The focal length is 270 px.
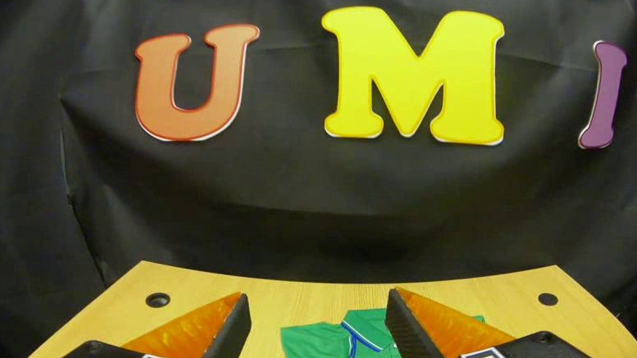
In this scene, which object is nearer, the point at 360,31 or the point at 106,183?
the point at 360,31

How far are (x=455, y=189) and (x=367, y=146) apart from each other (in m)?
0.193

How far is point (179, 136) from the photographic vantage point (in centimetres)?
44.7

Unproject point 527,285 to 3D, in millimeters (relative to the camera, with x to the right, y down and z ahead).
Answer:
(519, 284, 441)

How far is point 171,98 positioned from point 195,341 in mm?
499

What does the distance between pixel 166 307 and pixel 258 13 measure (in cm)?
65.8

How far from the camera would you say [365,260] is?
1.612ft

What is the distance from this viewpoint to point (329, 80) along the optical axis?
412mm

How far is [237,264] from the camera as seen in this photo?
0.515m

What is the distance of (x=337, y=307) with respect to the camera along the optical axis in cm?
44.1

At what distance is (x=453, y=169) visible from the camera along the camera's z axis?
0.437 meters

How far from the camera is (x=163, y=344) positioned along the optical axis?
0.067 meters

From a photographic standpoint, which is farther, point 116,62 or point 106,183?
point 106,183

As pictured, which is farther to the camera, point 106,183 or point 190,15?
point 106,183

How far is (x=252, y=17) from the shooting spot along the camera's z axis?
0.391 metres

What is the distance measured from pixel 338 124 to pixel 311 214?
7.28 inches

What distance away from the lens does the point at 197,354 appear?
0.066m

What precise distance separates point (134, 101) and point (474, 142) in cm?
68.7

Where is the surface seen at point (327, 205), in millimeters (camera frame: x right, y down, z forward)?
(16, 52, 461)

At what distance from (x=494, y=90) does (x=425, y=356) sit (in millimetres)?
516

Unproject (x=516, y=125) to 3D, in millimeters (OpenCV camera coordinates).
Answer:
(388, -127, 402)
